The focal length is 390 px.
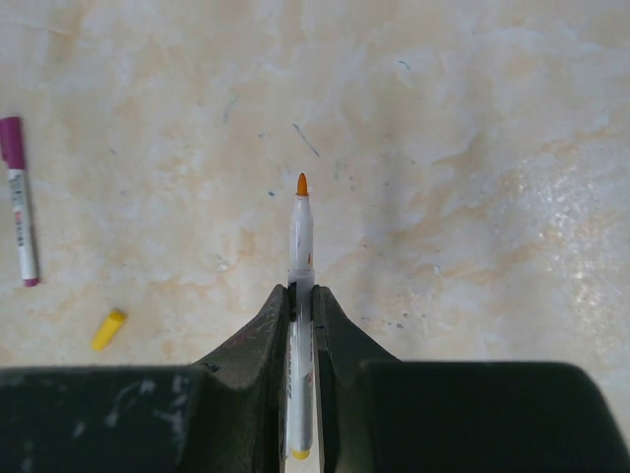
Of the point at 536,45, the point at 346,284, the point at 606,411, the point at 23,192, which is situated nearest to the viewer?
the point at 606,411

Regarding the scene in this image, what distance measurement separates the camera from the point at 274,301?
0.120 m

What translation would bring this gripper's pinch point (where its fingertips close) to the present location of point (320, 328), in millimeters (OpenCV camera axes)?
(5, 2, -51)

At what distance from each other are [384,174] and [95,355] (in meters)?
0.284

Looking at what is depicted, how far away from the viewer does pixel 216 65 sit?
237mm

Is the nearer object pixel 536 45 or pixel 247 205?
pixel 536 45

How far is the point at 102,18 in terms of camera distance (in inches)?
10.35

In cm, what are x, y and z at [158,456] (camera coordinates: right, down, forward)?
(-1.2, 1.7, 2.9)

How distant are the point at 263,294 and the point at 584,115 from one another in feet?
0.647

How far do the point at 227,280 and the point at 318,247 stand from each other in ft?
0.233

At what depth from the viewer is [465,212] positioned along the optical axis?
198 mm

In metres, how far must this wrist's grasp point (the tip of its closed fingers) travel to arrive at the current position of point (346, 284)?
0.083

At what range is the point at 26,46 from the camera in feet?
0.965

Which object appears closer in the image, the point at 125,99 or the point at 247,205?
the point at 247,205

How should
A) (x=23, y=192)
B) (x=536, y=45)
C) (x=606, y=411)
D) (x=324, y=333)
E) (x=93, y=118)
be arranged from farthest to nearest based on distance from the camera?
(x=23, y=192), (x=93, y=118), (x=536, y=45), (x=324, y=333), (x=606, y=411)

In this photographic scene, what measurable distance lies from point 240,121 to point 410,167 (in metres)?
0.108

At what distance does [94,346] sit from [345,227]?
233 mm

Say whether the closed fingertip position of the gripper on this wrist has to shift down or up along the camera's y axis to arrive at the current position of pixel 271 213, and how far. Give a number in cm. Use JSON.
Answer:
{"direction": "up", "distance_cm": 3.6}

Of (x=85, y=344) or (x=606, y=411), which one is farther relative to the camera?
(x=85, y=344)

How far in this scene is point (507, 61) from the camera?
0.590 ft

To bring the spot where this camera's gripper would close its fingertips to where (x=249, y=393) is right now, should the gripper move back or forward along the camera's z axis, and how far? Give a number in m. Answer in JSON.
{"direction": "back", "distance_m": 0.106}

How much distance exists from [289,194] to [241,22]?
0.105 meters

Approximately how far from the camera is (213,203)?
0.255 metres

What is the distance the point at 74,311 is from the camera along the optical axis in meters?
0.325

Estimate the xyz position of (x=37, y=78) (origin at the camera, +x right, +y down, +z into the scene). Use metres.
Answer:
(-0.214, -0.125, 0.295)

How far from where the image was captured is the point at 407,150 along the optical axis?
8.02 inches

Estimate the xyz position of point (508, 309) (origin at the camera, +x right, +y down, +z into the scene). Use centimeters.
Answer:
(10.0, 3.6, 19.8)
